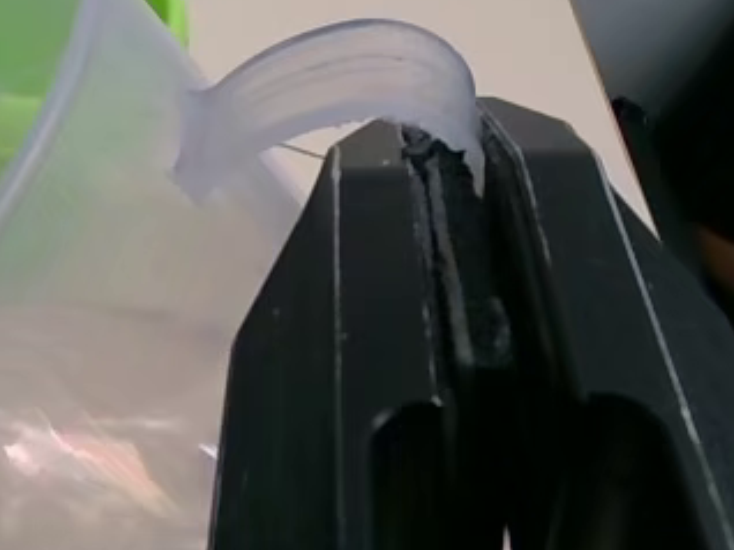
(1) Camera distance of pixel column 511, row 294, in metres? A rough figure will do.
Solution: I'd estimate 0.07 metres.
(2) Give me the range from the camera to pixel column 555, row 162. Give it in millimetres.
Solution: The camera is 70 millimetres from pixel column 555, row 162.
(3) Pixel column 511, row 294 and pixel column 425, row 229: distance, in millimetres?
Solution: It's about 8 millimetres.
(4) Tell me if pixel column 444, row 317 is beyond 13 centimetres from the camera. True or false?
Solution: False.
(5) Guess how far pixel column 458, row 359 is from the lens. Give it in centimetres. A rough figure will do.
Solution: It's about 6 centimetres away.
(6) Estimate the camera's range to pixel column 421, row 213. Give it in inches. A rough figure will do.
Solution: 3 inches from the camera.
